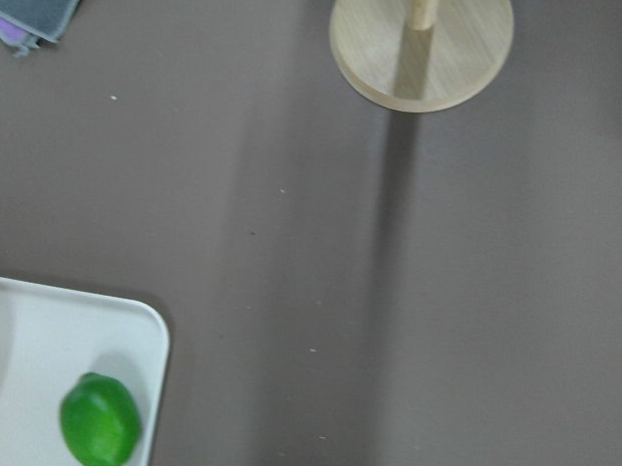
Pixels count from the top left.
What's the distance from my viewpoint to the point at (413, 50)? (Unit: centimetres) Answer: That's 37.9 centimetres.
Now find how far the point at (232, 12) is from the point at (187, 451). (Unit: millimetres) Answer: Roughly 378 millimetres in a straight line.
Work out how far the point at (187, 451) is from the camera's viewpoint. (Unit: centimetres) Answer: 36.3 centimetres from the camera.
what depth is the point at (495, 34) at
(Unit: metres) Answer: Approximately 0.373 metres.
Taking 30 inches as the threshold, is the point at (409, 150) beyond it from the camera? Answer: no
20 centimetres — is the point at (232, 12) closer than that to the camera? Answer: no
